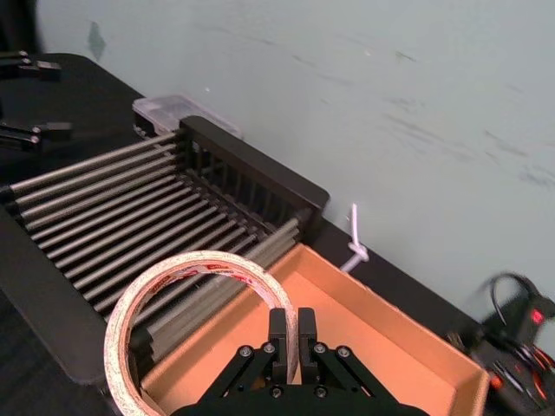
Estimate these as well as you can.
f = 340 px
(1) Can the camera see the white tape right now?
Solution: yes
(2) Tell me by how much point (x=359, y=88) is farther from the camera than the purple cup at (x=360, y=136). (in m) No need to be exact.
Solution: I can't find the purple cup in this picture.
